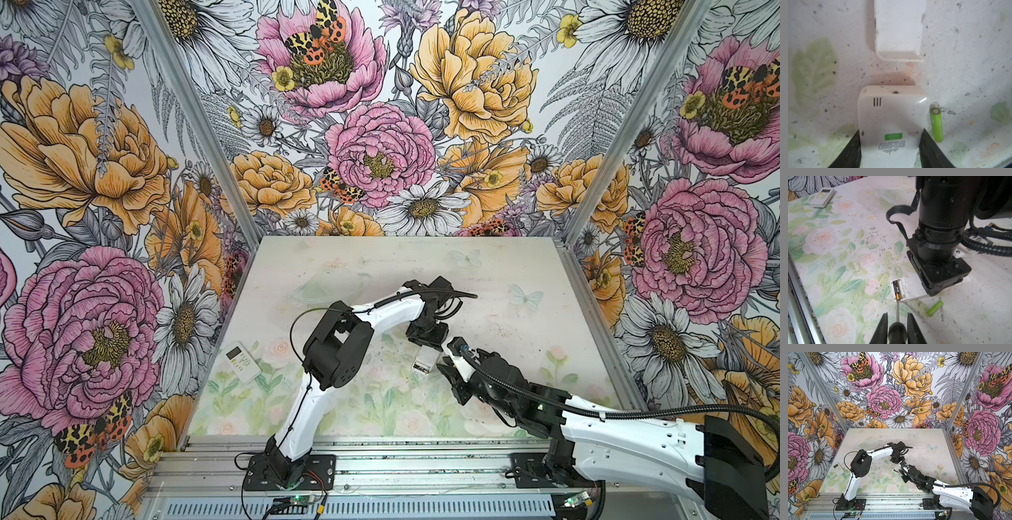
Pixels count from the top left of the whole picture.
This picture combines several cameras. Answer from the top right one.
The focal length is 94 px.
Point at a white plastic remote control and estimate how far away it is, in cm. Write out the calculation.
Position in the image: (892, 114)
Endpoints: (858, 126), (924, 126)
Apparent size = 924 - 858 = 66 px
Real size ≈ 5.2 cm
Depth = focal length · real size / apparent size = 94 · 5.2 / 66 = 7.4 cm
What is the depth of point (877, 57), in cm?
7.2
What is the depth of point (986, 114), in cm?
12.8
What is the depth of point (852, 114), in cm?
8.6
